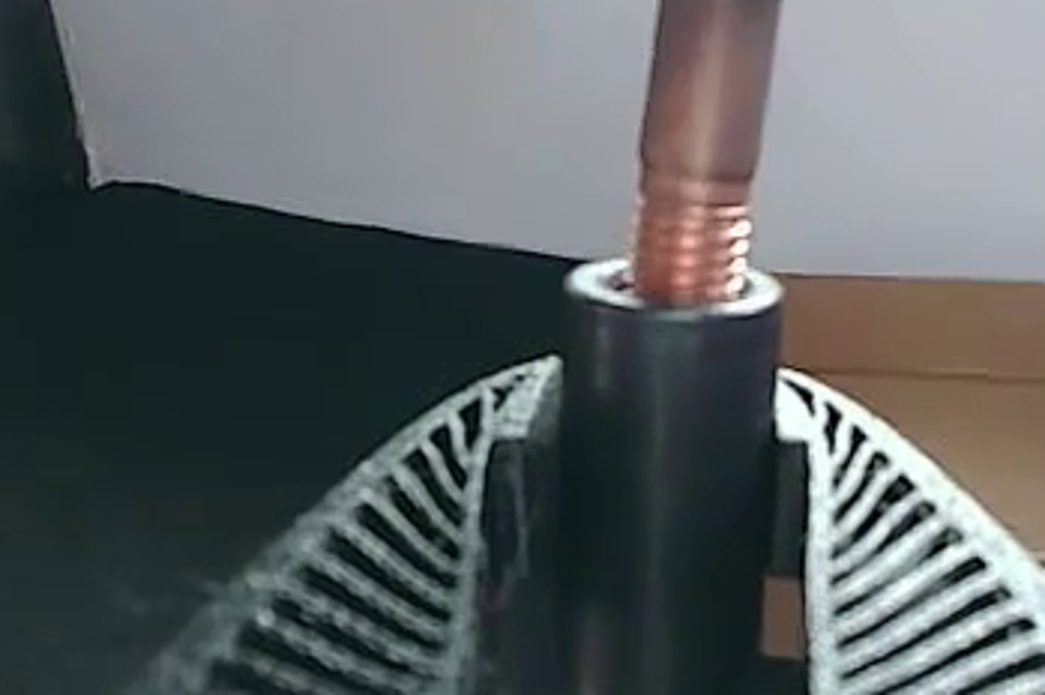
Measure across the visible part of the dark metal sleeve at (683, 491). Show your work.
Physical size ≈ 1.9 cm
Edge pixels: (561, 485), (770, 496)
Size in the image = √((770 - 561)² + (496 - 485)²) = 209 px
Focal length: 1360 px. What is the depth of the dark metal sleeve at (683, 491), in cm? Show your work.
Depth = focal length × physical size / size in the image = 1360 × 1.9 / 209 = 12.4 cm
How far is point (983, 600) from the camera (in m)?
0.10
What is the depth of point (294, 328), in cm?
61.2
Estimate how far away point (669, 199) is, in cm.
12.2
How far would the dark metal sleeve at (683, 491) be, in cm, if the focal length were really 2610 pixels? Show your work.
Depth = focal length × physical size / size in the image = 2610 × 1.9 / 209 = 23.7 cm
